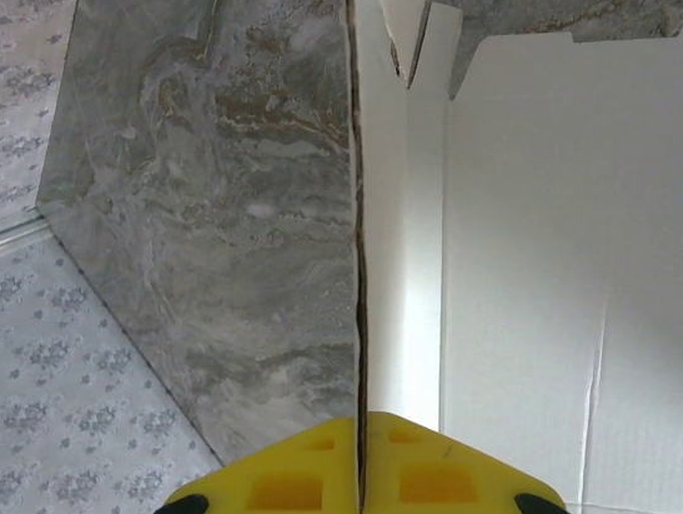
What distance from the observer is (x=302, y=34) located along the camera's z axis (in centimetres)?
31.1

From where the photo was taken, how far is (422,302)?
24.0cm

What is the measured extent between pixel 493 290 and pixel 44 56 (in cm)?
48.9

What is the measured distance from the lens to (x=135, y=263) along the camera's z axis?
24.15 inches

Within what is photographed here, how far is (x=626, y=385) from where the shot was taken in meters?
0.212

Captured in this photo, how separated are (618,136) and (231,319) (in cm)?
42.3

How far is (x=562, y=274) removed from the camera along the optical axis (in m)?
0.214

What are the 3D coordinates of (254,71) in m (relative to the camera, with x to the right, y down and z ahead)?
(-0.063, -0.133, 0.351)

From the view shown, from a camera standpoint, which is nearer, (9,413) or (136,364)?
(9,413)

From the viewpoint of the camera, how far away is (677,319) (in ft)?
0.654

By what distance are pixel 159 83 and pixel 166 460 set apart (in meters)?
0.558

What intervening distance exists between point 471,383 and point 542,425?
0.038 meters

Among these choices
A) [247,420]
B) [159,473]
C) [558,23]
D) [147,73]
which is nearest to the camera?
[558,23]

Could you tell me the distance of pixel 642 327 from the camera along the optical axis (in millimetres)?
205

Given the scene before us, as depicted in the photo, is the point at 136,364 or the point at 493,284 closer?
the point at 493,284

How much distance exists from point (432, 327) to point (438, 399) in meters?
0.038

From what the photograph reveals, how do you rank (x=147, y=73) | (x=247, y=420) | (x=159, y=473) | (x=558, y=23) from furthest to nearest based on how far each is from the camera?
(x=159, y=473), (x=247, y=420), (x=147, y=73), (x=558, y=23)

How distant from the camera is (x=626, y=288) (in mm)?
205

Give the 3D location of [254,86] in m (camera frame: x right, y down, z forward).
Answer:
(-0.064, -0.124, 0.357)

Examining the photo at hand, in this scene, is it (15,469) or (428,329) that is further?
(15,469)

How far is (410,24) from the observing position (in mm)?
227

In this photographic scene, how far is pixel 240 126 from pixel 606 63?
26.7 cm

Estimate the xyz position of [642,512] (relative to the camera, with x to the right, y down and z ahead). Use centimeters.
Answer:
(14.1, 11.9, 22.2)
